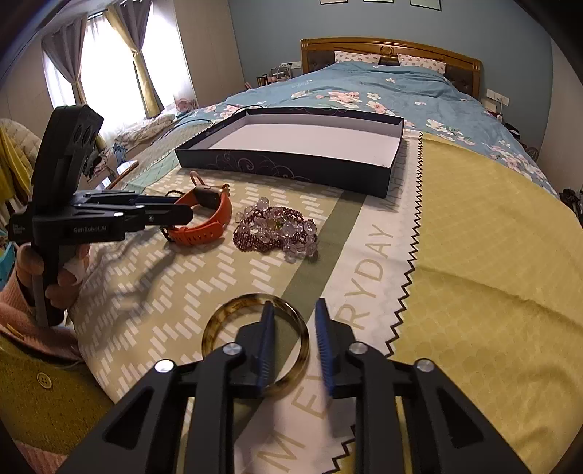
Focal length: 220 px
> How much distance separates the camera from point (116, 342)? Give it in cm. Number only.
12.3
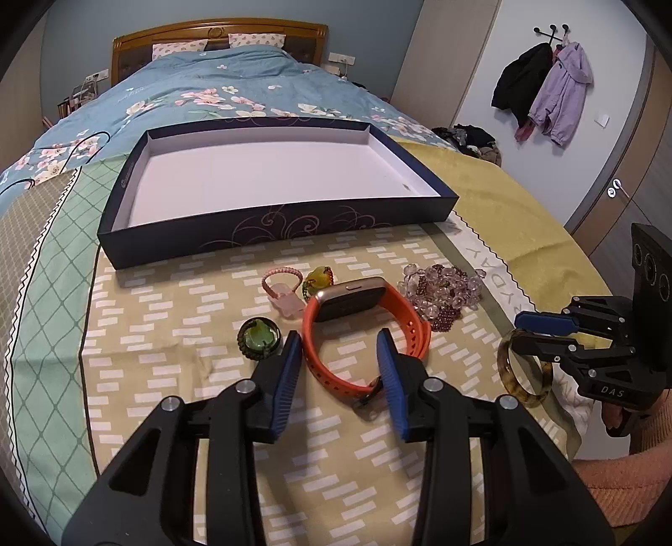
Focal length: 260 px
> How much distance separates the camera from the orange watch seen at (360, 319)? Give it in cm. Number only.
15.1
